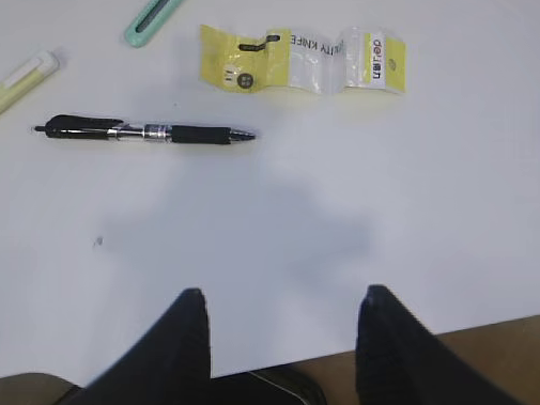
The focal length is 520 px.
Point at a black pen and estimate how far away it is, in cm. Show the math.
Position in the image: (63, 126)
Endpoints: (41, 126), (254, 134)
Apparent size = sqrt((254 - 41)**2 + (134 - 126)**2) = 213 px
Physical size ~ 14.1 cm
Depth = focal length * physical size / apparent size = 520 * 14.1 / 213 = 34.4 cm
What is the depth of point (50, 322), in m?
0.34
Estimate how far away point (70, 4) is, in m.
0.37
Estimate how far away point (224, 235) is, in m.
0.34
